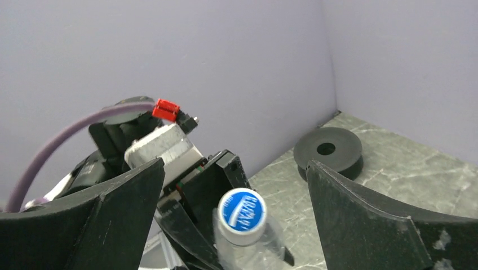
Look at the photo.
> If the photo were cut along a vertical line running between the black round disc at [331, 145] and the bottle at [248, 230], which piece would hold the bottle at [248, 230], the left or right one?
left
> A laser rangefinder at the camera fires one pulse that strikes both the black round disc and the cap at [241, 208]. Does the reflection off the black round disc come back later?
yes
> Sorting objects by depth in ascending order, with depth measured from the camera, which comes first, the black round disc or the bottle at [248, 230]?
the bottle
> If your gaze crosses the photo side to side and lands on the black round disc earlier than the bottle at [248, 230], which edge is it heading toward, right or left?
left
